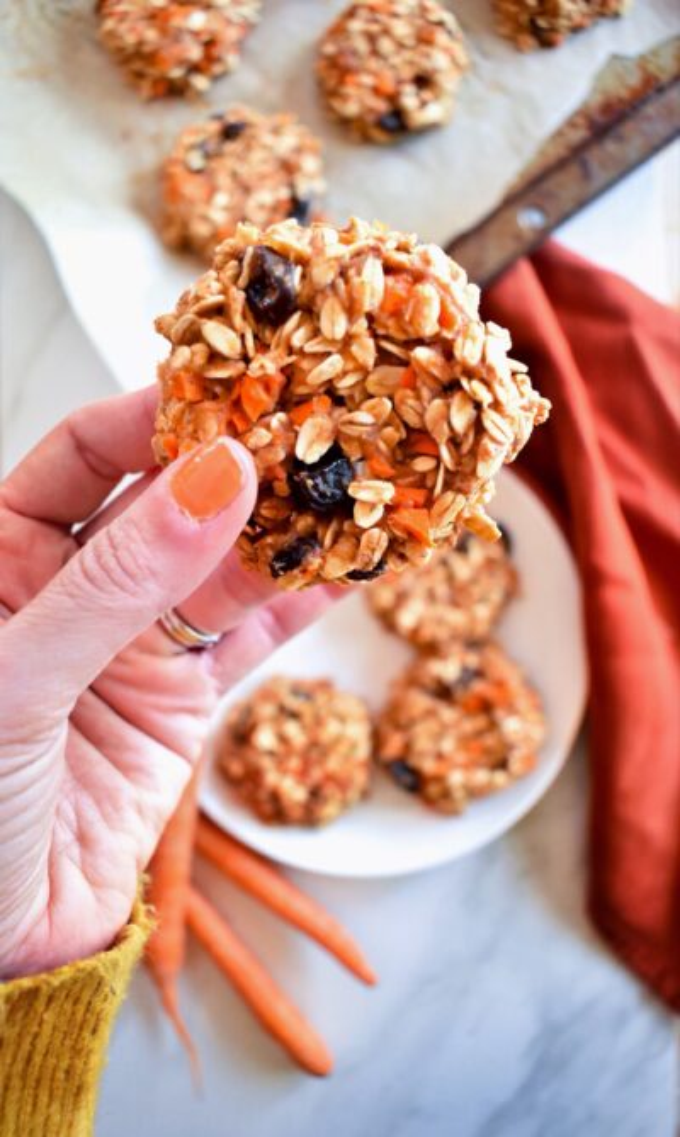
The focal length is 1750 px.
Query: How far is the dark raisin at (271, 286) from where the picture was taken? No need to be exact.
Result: 32 cm
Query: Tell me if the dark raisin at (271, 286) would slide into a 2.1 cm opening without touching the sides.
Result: yep
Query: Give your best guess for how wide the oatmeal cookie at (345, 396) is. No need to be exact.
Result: 7 cm
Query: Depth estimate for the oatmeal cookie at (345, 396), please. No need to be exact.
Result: 32 cm
